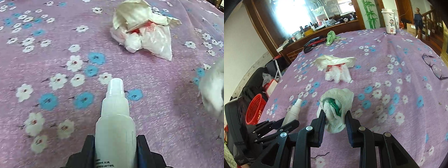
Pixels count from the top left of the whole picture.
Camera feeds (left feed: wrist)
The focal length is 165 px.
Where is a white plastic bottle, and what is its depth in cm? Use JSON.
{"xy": [114, 147], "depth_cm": 9.9}
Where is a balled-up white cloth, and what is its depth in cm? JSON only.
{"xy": [222, 87], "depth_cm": 12.3}
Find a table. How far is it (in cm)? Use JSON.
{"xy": [9, 69], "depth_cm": 19.7}
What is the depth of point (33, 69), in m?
0.201
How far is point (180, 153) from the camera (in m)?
0.155
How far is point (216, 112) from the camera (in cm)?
13.1
